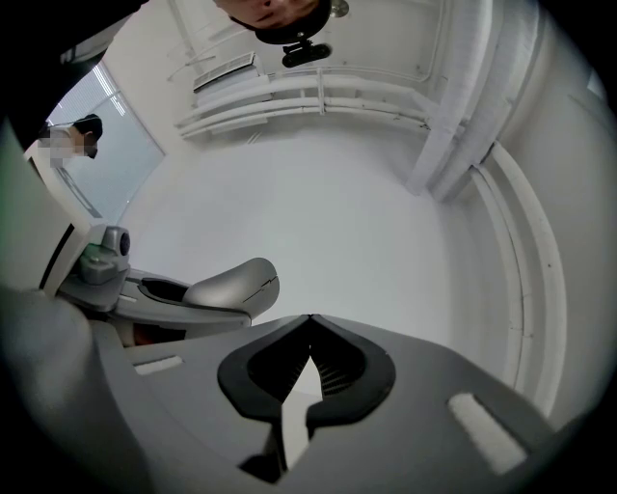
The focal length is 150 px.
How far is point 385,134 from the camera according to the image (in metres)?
1.191

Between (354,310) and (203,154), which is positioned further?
(203,154)

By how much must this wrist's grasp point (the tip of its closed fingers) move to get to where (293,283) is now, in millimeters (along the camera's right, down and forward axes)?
(-75, 146, 606)

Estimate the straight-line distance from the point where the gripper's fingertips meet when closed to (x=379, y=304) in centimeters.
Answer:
65.8

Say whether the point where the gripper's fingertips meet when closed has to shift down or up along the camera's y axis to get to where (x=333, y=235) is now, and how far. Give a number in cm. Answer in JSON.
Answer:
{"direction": "up", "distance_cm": 9.6}

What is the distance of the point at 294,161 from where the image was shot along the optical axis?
3.634 ft

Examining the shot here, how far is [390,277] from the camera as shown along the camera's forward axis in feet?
2.178

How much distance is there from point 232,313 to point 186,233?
1248 mm

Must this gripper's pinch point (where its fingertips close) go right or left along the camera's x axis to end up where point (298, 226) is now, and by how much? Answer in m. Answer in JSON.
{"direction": "left", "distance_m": 0.060}

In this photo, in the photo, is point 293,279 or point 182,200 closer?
point 293,279

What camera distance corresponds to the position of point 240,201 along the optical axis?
99.3 cm

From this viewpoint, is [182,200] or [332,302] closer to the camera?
[332,302]

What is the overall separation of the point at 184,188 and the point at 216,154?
555 millimetres

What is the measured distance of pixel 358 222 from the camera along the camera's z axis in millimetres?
810

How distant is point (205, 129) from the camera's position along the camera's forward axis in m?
1.255

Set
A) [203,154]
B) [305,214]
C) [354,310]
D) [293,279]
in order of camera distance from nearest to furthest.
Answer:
[354,310] < [293,279] < [305,214] < [203,154]

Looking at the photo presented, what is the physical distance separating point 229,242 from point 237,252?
0.099 m

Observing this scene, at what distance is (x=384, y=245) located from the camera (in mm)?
736

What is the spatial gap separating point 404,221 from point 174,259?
1614mm

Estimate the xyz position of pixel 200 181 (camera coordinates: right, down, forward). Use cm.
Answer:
(-111.6, -62.9, 120.6)

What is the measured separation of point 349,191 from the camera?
910 millimetres

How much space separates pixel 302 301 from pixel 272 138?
1.613 metres

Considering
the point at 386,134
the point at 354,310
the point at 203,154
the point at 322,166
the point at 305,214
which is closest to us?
the point at 354,310

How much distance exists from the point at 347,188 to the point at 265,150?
0.942 metres

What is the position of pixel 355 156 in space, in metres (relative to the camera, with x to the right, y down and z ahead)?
(0.373, -0.713, 1.061)

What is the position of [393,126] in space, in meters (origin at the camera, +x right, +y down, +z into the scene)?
(0.937, -1.302, 1.223)

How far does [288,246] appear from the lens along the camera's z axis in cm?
79.9
